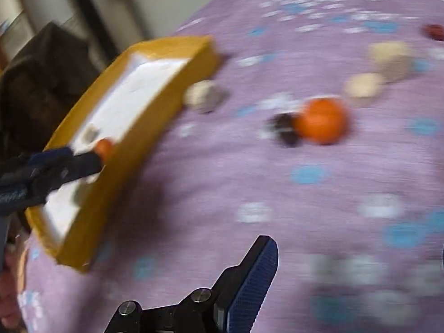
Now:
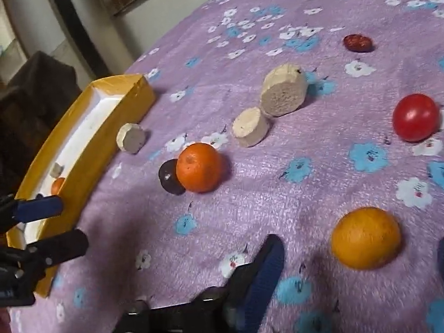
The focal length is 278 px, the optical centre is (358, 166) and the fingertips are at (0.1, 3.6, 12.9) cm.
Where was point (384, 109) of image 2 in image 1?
out of view
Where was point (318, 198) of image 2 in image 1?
out of view
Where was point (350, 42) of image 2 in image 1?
[431, 31]
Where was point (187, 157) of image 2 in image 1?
[314, 110]
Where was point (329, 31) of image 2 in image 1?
[403, 18]
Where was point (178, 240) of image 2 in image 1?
[303, 189]
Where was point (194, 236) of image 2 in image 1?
[325, 184]
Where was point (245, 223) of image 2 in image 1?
[384, 169]
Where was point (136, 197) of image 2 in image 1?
[229, 152]
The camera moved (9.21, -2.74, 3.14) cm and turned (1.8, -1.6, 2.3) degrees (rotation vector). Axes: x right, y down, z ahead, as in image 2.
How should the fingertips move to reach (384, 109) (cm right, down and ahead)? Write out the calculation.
Match in image 1: out of view, so can't triangulate
Estimated depth ≈ 19.9 cm
Right of the camera = (x - centre x) * depth / focal length = (384 - 358) * 19.9 / 278 = 1.9 cm
Down from the camera = (y - centre y) * depth / focal length = (109 - 166) * 19.9 / 278 = -4.1 cm
Offset = (right, down, depth) - fingertips = (1.9, -4.1, 19.9) - (0.1, 3.6, 12.9) = (1.8, -7.7, 7.0) cm
Is that point where the fingertips would close? no
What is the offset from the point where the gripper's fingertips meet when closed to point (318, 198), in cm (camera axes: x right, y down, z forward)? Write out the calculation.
Match in image 1: out of view, so can't triangulate
Estimated depth ≈ 16.1 cm
Right of the camera = (x - centre x) * depth / focal length = (318 - 358) * 16.1 / 278 = -2.3 cm
Down from the camera = (y - centre y) * depth / focal length = (198 - 166) * 16.1 / 278 = 1.9 cm
Offset = (right, down, depth) - fingertips = (-2.3, 1.9, 16.1) - (0.1, 3.6, 12.9) = (-2.4, -1.7, 3.2) cm
Is that point where the fingertips would close? no
